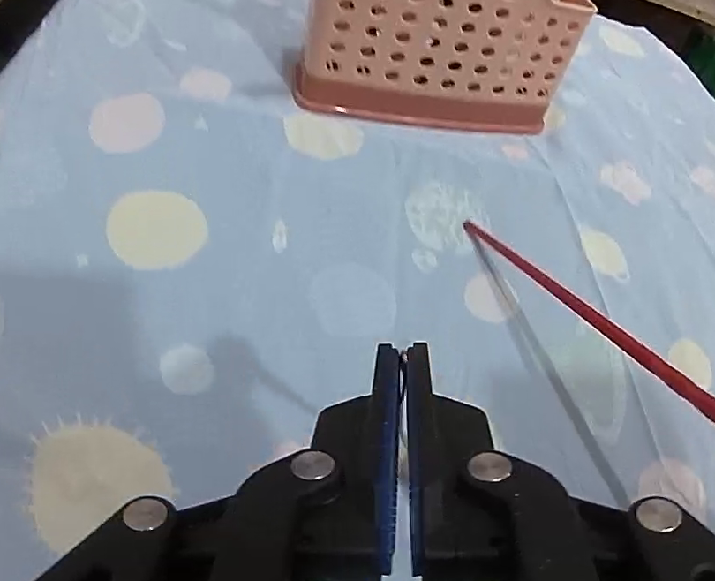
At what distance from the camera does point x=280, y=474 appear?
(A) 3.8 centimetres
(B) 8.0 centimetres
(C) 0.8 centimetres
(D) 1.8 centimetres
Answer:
B
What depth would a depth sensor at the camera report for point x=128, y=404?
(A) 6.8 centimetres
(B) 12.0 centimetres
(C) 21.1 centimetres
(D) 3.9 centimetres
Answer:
C
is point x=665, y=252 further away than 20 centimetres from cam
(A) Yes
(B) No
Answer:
A
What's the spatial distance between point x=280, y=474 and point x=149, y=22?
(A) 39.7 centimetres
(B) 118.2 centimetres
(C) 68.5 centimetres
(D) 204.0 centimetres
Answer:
A
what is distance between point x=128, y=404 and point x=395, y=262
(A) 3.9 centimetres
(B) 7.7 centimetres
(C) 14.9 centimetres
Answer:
C
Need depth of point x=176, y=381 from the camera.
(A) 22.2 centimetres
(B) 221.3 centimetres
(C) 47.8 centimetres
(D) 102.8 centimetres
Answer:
A
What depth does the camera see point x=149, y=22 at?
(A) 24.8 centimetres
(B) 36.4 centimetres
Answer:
B
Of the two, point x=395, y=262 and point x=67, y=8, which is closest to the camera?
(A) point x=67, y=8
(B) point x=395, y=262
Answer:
B
